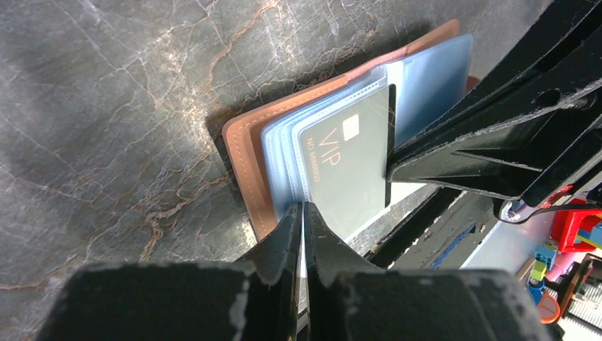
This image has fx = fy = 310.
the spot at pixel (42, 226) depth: 92 mm
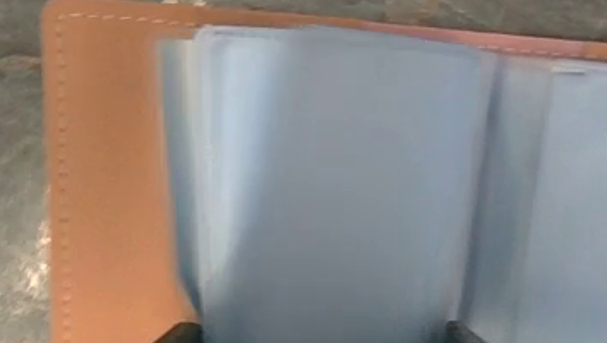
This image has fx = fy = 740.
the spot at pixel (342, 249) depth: 128 mm
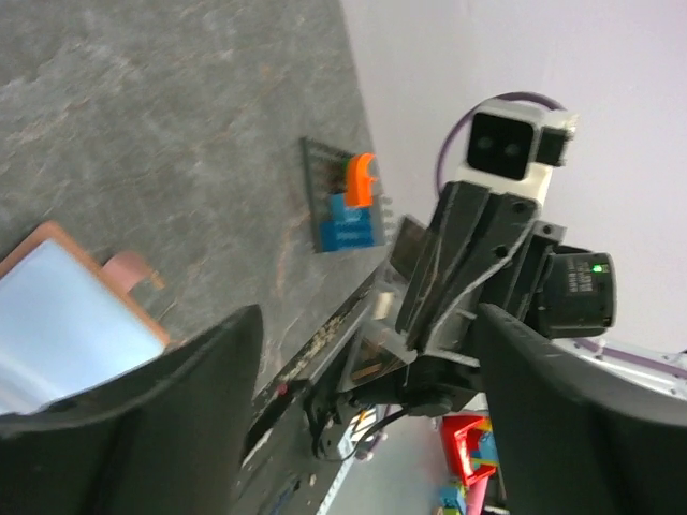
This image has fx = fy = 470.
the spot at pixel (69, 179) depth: 268 mm
